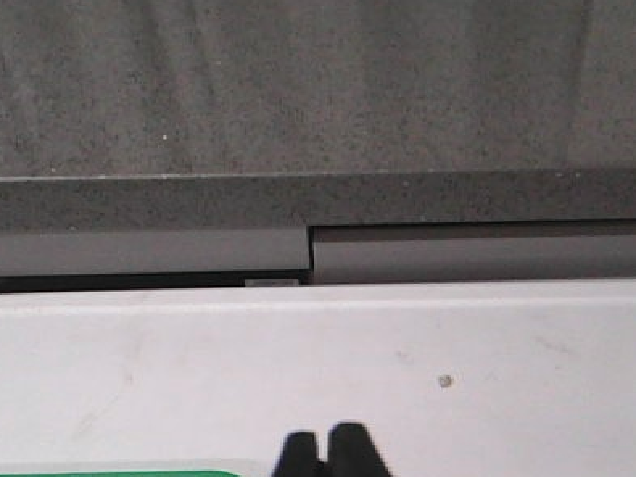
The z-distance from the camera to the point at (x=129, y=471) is 41cm.
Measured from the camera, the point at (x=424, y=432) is 46cm away.
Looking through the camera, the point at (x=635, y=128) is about 53cm away.
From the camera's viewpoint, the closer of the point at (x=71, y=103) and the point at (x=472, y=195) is the point at (x=472, y=195).
